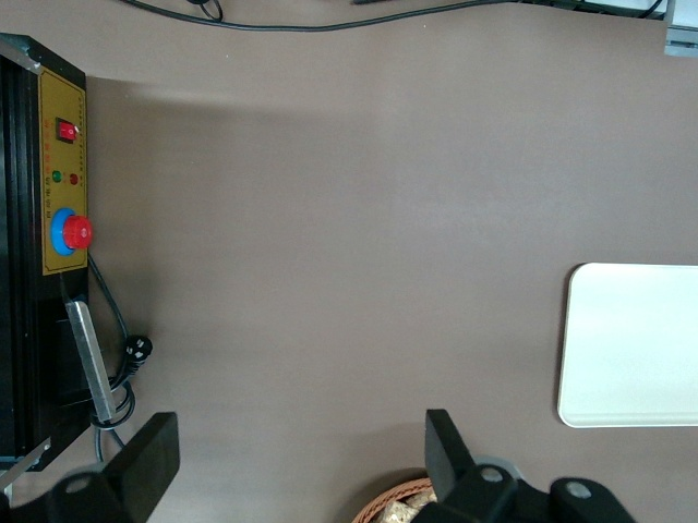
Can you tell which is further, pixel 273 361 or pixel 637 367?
pixel 637 367

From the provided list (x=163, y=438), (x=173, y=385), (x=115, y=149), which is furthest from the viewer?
(x=173, y=385)

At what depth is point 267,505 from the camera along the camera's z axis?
62.1cm

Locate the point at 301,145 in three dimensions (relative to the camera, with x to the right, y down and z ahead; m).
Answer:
(-0.068, -0.164, 0.570)

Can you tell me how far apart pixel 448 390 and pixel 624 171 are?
1.368 feet

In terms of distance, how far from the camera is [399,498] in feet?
1.963

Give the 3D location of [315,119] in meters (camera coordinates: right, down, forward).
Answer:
(-0.049, -0.199, 0.568)

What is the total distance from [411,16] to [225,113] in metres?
0.282

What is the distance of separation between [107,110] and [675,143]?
802 millimetres

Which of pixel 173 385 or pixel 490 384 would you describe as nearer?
pixel 173 385

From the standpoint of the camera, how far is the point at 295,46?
1.820ft

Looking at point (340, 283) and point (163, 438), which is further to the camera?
point (340, 283)

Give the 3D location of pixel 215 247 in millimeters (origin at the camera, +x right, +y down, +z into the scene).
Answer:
(-185, -26, 573)

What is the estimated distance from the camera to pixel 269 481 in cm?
61.8

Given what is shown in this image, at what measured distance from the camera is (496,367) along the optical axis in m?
0.639

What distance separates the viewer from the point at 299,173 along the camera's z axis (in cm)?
57.4

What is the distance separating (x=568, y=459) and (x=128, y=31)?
2.891 feet

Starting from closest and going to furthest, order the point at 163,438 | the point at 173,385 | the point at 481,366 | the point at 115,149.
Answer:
1. the point at 163,438
2. the point at 115,149
3. the point at 173,385
4. the point at 481,366

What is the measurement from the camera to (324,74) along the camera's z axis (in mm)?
563

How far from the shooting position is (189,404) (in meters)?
0.596

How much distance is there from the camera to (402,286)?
606 millimetres

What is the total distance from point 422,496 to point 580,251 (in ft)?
1.406

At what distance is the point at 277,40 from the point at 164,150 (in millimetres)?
207
